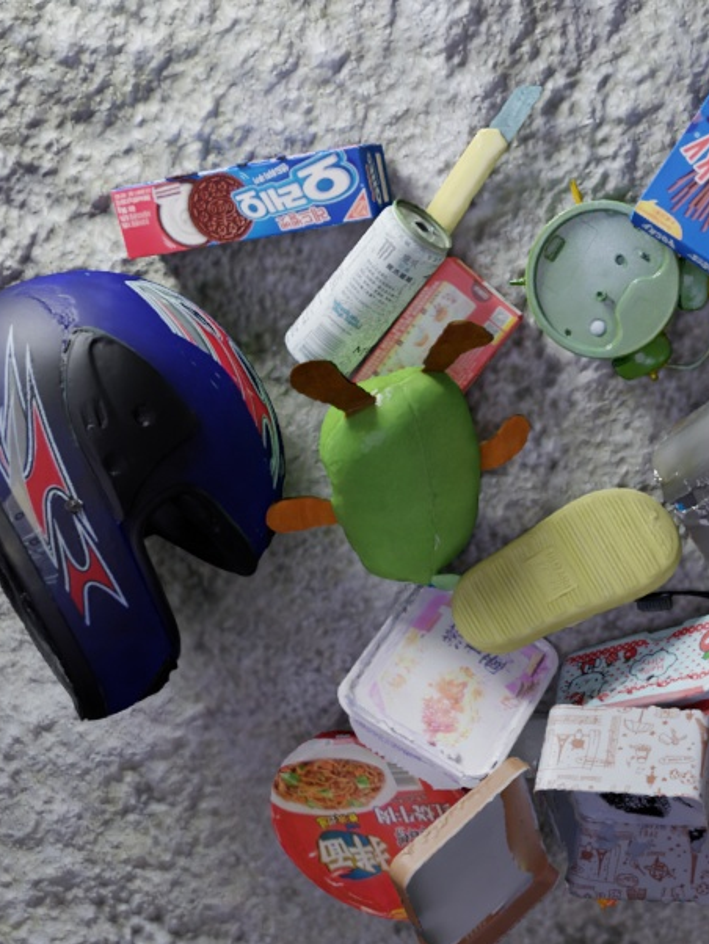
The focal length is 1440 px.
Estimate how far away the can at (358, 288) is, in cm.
111.1
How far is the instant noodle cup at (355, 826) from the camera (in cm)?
121.7
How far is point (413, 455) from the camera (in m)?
1.059
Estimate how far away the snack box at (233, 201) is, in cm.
111.5
